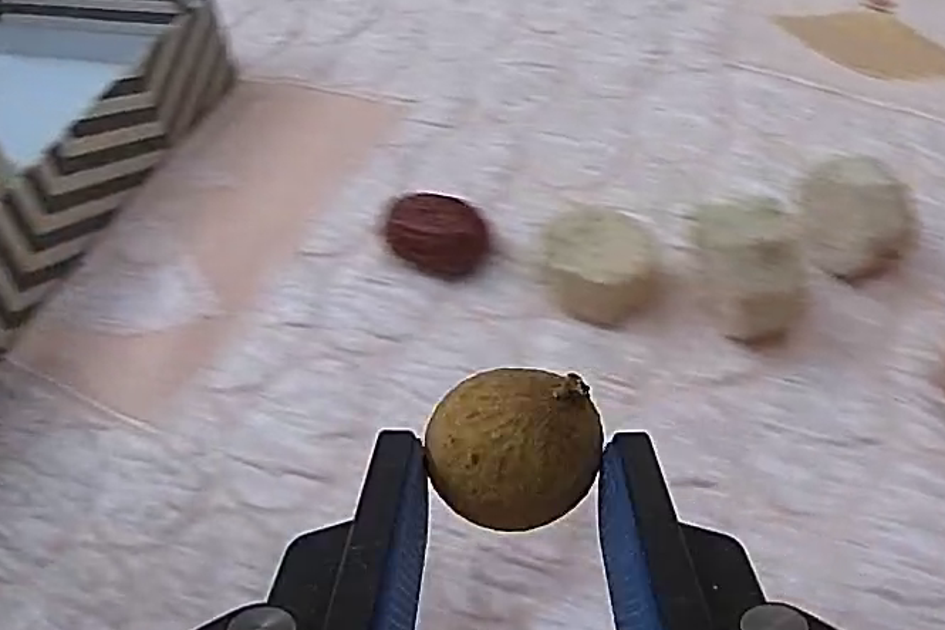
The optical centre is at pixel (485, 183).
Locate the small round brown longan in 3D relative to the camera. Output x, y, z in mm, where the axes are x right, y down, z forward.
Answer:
(3, 28, 114)
